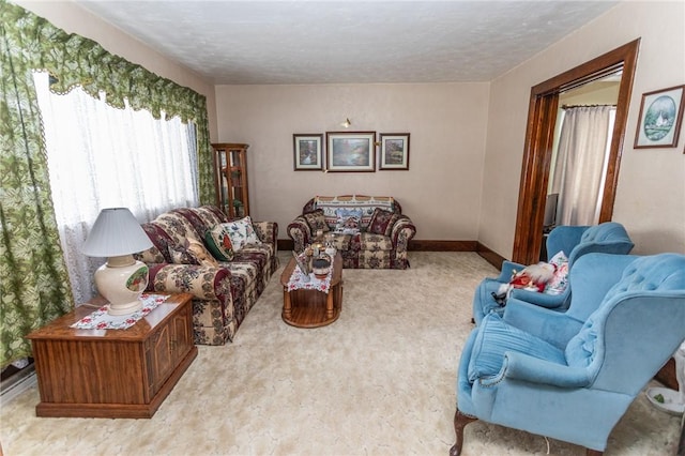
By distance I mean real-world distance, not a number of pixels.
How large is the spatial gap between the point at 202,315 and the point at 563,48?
4.01 meters

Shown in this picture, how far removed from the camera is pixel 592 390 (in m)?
1.39

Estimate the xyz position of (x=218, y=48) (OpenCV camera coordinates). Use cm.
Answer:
(-125, -182, 333)

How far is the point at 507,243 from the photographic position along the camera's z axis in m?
4.26

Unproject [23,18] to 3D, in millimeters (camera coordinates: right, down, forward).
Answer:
(-1886, -1235, 1943)

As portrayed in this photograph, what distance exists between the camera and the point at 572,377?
1.38 metres

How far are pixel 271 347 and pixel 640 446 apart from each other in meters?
2.27

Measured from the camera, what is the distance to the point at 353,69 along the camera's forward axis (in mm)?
4117

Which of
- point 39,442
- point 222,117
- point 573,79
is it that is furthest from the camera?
point 222,117

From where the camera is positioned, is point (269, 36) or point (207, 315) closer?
point (207, 315)

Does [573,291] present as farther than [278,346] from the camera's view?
No

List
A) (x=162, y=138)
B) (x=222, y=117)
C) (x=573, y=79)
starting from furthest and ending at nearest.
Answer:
(x=222, y=117), (x=162, y=138), (x=573, y=79)

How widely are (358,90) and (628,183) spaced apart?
359 centimetres

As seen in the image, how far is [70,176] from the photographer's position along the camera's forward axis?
240cm

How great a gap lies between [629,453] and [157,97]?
4.48 metres

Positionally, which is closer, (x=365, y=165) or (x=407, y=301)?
(x=407, y=301)

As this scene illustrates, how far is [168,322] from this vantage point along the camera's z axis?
2.06m

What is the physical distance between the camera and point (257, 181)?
5266 millimetres

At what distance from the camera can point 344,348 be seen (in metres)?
2.56

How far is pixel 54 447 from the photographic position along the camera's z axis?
1661 mm

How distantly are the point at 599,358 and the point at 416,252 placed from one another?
3947mm

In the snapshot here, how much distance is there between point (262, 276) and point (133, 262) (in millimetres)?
1653

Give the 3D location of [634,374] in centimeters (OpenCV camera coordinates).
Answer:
(119, 60, 134)
